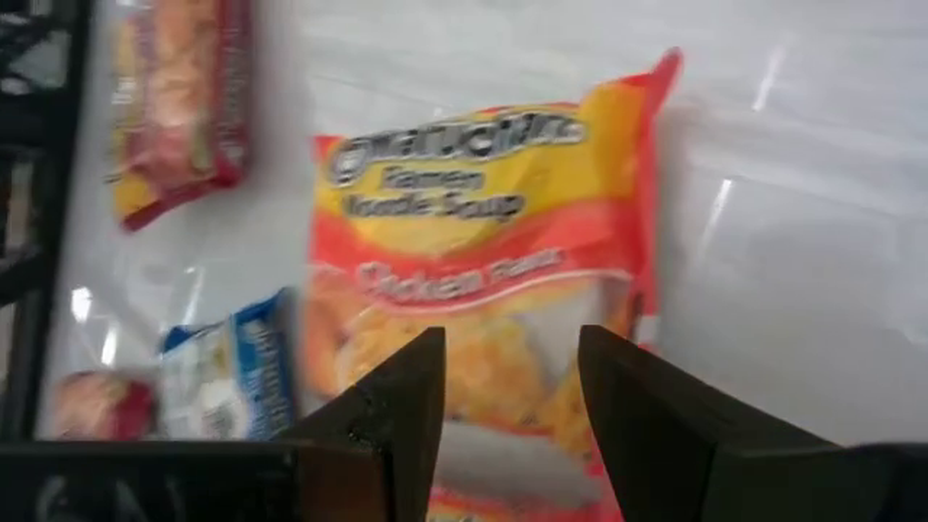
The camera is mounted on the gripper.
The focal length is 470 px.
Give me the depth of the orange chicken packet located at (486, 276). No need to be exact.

6 inches

